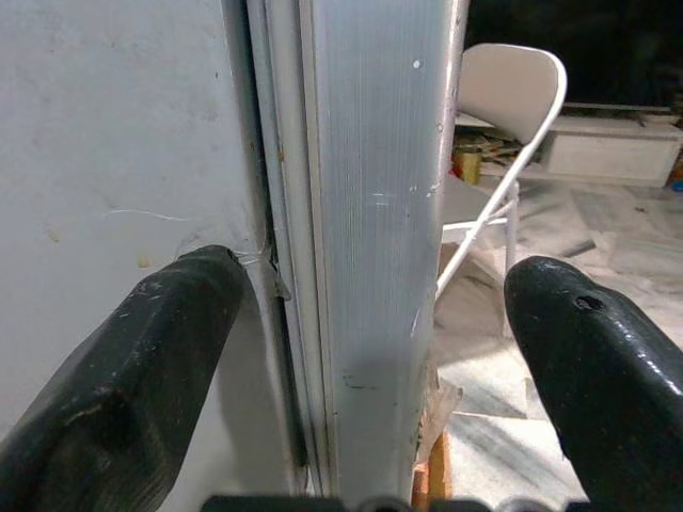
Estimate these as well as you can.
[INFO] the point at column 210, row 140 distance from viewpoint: 3.6 inches.
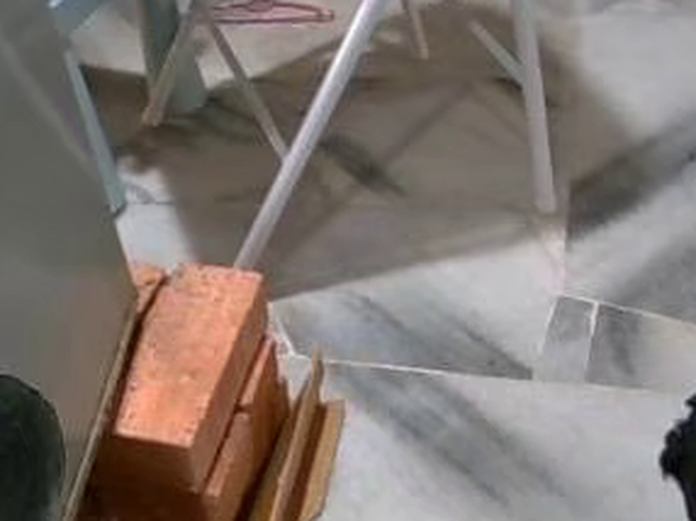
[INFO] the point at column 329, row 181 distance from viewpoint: 51.8 inches.
